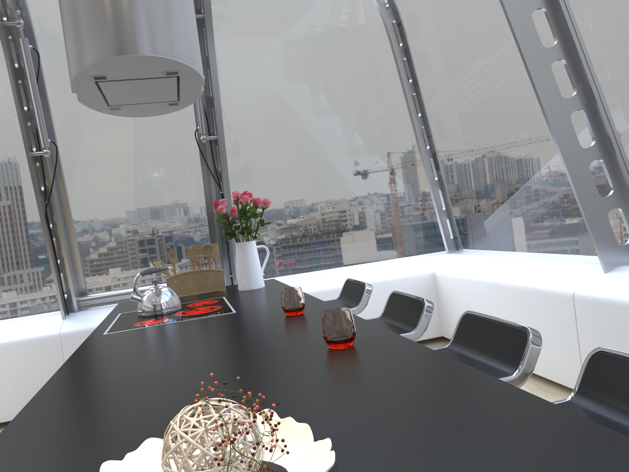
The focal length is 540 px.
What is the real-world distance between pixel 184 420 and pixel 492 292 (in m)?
3.44

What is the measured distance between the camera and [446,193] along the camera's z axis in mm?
5089

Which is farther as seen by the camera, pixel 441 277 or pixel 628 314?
pixel 441 277

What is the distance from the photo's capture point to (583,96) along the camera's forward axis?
3.02 metres

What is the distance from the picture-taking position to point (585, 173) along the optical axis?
3025 millimetres

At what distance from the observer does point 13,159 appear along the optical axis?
13.5 feet

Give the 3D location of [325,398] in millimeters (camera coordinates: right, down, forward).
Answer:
(23, 333, 1115)

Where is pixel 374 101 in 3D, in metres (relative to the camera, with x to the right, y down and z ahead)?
(0.52, -1.17, 4.74)

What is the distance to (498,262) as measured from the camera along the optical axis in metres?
4.18

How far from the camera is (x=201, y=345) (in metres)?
1.81

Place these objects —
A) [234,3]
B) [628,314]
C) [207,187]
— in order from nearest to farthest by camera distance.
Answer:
[628,314]
[234,3]
[207,187]

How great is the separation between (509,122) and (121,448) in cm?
350

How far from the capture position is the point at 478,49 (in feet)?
12.4

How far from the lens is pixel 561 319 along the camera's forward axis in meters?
3.16

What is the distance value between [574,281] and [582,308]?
0.78 feet

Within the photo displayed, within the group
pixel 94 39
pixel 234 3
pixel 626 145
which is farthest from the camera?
pixel 234 3

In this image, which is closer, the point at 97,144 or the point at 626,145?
the point at 626,145

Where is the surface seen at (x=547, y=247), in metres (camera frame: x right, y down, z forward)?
(1.71, 0.08, 4.01)

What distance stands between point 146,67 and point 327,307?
1.25 meters

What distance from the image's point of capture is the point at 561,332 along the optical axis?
3176mm

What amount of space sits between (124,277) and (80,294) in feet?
1.21

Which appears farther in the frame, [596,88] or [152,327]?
[596,88]

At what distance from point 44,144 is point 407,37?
297 cm
